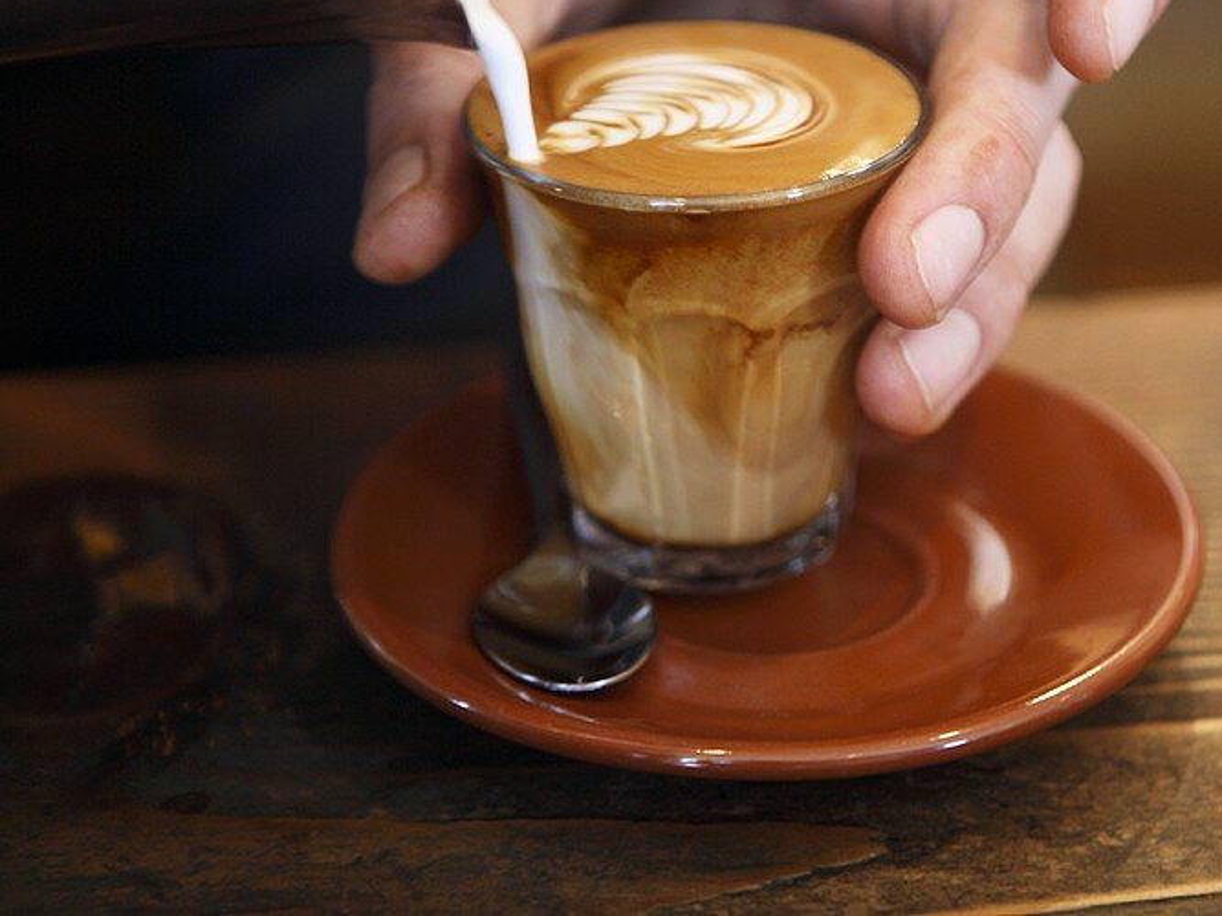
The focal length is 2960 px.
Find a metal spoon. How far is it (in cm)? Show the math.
Location: (557, 581)
Endpoints: (512, 356), (581, 691)
Apparent size = sqrt((581 - 512)**2 + (691 - 356)**2) = 342 px
True size ~ 5.6 cm
Depth = focal length * true size / apparent size = 2960 * 5.6 / 342 = 48.5 cm
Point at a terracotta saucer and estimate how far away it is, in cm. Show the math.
Location: (840, 643)
Endpoints: (349, 614), (1202, 572)
Apparent size = sqrt((1202 - 349)**2 + (614 - 572)**2) = 854 px
True size ~ 14.3 cm
Depth = focal length * true size / apparent size = 2960 * 14.3 / 854 = 49.6 cm
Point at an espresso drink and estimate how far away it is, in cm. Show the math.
Location: (698, 279)
Endpoints: (698, 587), (702, 21)
Apparent size = sqrt((702 - 698)**2 + (587 - 21)**2) = 566 px
True size ~ 9.5 cm
Depth = focal length * true size / apparent size = 2960 * 9.5 / 566 = 49.7 cm
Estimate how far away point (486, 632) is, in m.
0.477
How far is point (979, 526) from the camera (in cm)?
52.4
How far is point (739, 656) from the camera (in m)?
0.487
